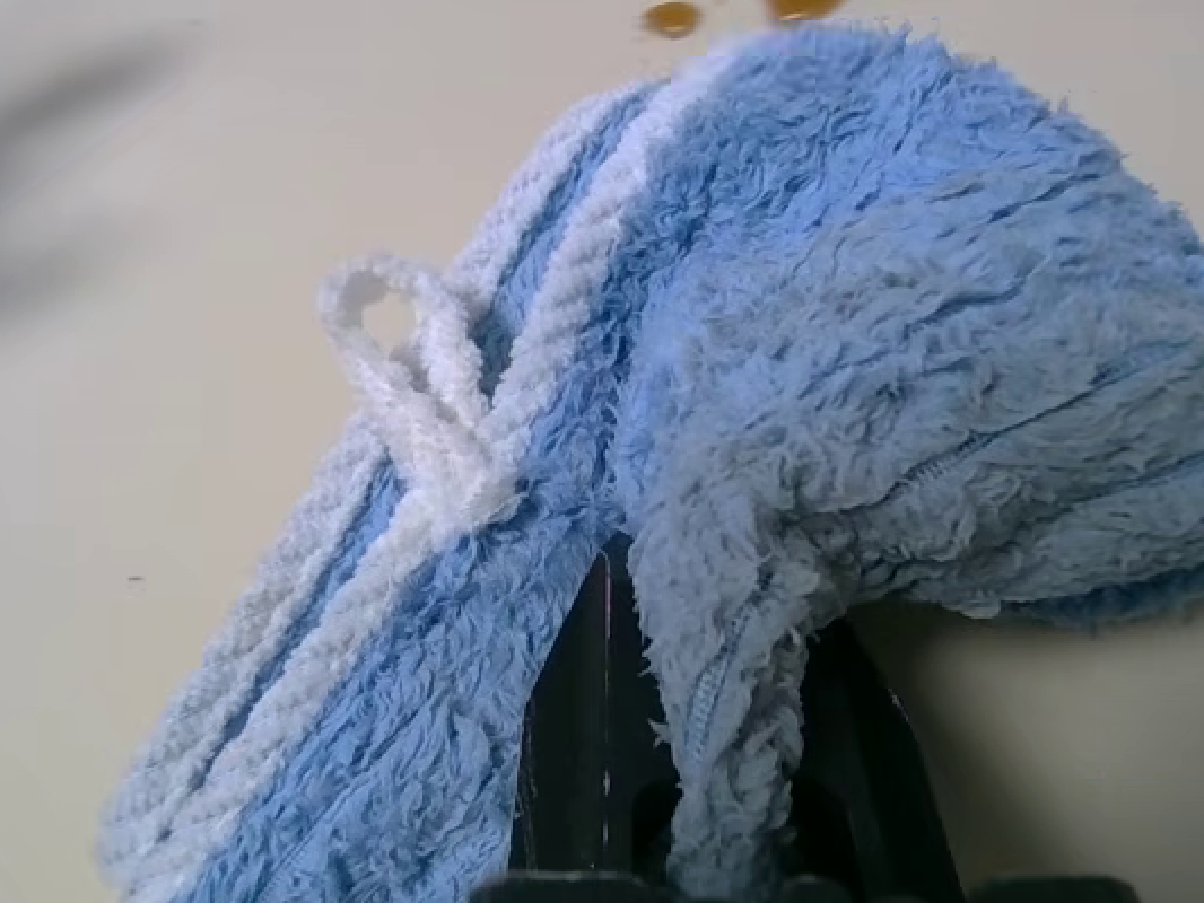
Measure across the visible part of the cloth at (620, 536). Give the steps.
Actual size: about 15.9 cm
Edge pixels: (106, 870), (1151, 193)
Apparent size = sqrt((1151 - 106)^2 + (870 - 193)^2) = 1245 px
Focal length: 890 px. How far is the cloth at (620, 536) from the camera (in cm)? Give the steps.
Depth = focal length * actual size / apparent size = 890 * 15.9 / 1245 = 11.4 cm
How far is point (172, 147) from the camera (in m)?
0.251
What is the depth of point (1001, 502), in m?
0.101
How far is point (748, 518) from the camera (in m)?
0.095
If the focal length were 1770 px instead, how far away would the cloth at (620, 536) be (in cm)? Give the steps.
Depth = focal length * actual size / apparent size = 1770 * 15.9 / 1245 = 22.6 cm
